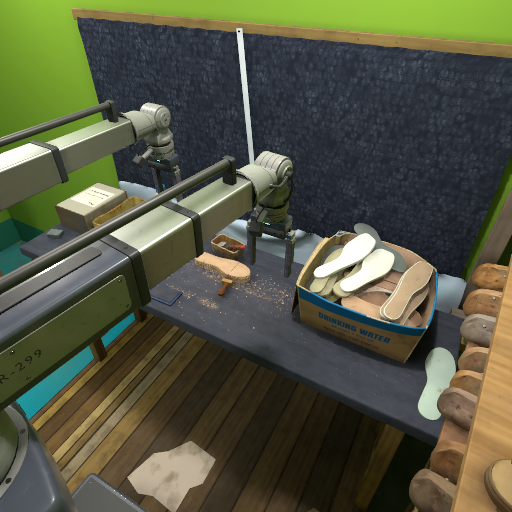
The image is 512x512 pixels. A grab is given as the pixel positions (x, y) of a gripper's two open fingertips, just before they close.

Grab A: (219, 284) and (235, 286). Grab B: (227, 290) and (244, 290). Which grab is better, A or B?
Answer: A

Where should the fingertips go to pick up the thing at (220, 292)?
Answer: [[216, 285], [237, 288]]

